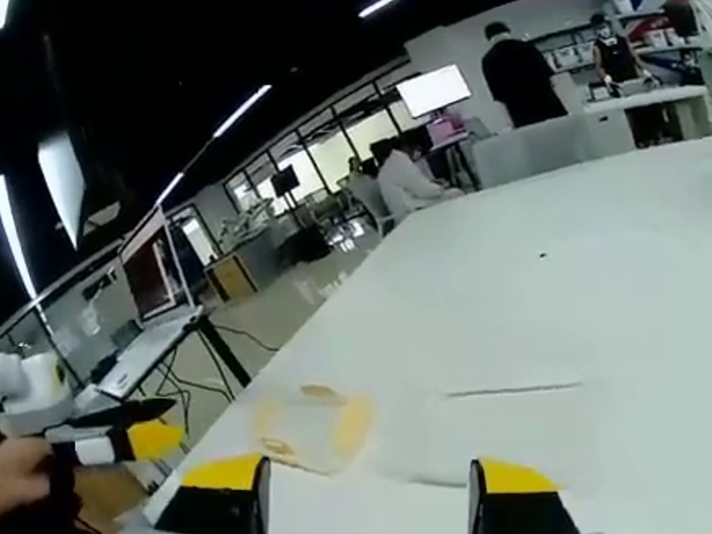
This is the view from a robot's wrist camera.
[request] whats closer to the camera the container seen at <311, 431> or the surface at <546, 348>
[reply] Pretty sure it's the surface at <546, 348>.
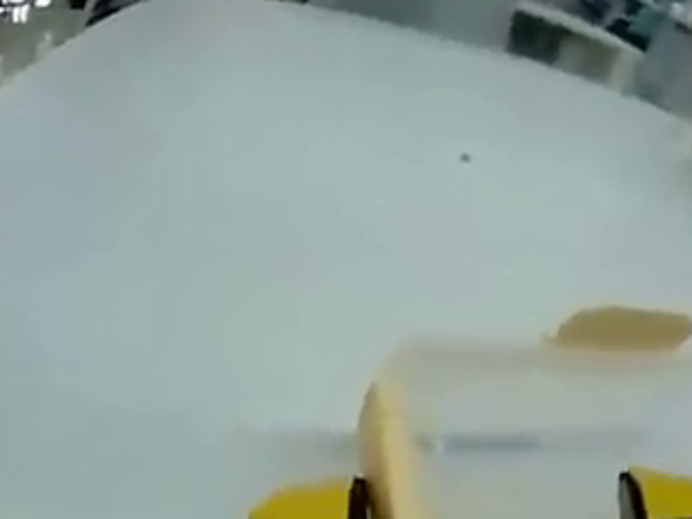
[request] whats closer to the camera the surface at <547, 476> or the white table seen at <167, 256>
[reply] Pretty sure it's the surface at <547, 476>.
